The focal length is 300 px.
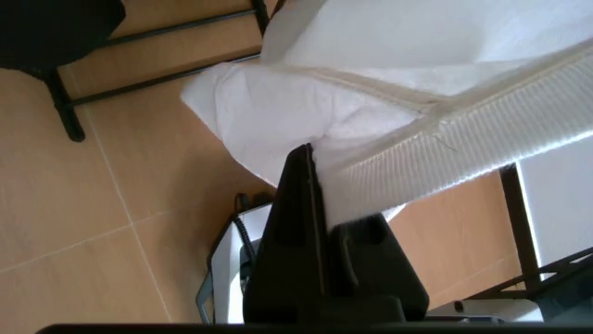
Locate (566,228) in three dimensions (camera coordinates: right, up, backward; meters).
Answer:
(1.165, -0.272, -1.282)

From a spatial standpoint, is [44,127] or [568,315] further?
[44,127]

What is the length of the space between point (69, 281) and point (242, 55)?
0.981m

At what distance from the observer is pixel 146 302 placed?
3.445ft

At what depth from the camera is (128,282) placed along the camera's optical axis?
3.407 ft

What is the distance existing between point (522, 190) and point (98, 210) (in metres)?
1.788

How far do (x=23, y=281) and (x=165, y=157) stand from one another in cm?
56.8

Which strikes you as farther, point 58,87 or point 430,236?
point 430,236

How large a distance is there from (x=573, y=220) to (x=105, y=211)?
1.826m

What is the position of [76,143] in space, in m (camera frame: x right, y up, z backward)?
(-0.735, 0.074, -1.026)

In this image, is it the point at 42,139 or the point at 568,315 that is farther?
the point at 42,139

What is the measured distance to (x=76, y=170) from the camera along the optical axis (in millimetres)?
1025

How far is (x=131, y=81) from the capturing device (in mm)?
1063

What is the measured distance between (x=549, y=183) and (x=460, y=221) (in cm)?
39.0

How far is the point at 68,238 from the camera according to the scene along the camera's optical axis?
1.004 metres

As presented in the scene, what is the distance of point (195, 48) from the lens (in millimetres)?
1119

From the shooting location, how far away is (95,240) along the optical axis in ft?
3.364

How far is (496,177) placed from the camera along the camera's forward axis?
151.6cm

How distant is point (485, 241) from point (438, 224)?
0.301 metres

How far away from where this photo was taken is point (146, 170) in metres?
1.086

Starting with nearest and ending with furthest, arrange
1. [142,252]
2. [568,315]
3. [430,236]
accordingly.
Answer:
1. [568,315]
2. [142,252]
3. [430,236]

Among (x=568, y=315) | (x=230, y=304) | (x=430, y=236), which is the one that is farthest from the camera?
(x=430, y=236)

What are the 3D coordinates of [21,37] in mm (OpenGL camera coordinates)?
(-352, 165, -394)
